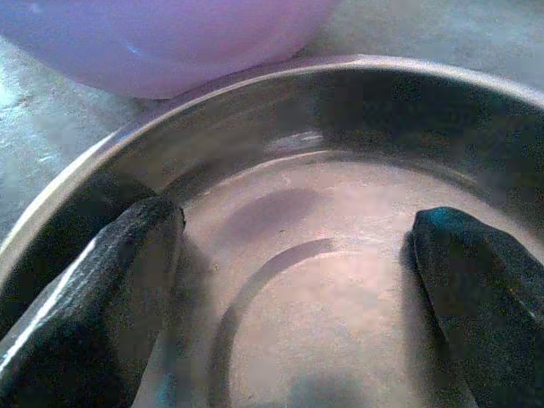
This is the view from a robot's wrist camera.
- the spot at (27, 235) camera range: 8.4 centimeters
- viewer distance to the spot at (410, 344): 8.7 centimeters
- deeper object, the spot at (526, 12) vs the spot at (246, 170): the spot at (526, 12)
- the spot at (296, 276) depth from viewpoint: 9.9 centimeters
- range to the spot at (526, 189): 9.9 centimeters
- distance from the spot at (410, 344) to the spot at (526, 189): 5.5 centimeters
